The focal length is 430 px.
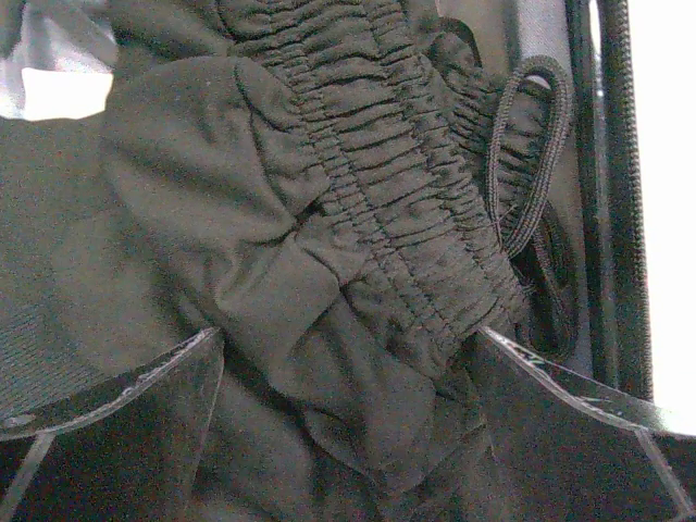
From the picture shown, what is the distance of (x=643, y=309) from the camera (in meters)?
0.114

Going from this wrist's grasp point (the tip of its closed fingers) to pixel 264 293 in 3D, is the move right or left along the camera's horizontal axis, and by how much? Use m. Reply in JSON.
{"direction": "left", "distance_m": 0.022}

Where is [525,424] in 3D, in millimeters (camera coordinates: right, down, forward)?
(37, 34, 90)

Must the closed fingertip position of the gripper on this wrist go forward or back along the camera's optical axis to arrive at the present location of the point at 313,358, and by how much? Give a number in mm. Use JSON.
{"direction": "back", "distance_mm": 23}

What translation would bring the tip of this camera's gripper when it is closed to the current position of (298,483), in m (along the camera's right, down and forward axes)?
(-0.018, 0.062, 0.005)

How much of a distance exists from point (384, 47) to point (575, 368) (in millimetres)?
115

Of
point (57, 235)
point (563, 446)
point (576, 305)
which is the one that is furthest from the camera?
point (57, 235)

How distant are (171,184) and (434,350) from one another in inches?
3.45

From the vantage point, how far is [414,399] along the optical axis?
4.81 inches

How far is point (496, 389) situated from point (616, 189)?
63 mm

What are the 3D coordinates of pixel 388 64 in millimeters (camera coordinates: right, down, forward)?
(10, -53, 112)

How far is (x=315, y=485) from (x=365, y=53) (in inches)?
5.80

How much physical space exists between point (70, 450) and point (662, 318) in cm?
13.7

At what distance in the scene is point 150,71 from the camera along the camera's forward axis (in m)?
0.120

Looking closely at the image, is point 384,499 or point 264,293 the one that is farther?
point 384,499

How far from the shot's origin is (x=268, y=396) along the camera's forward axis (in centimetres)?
15.0

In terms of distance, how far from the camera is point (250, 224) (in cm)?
11.8

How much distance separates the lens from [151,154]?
0.118 metres

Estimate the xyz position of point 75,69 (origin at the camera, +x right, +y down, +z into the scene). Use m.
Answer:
(-0.163, -0.115, 0.248)

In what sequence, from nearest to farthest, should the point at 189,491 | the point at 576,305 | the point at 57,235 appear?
the point at 189,491 < the point at 576,305 < the point at 57,235

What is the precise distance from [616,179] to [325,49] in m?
0.085

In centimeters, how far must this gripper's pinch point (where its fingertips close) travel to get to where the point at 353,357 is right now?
3.0

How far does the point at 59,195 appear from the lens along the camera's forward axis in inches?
6.46

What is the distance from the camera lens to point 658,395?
4.59 inches

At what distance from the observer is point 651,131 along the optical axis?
0.350 feet

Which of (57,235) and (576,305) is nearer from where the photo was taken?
(576,305)

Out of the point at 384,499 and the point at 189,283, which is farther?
the point at 384,499
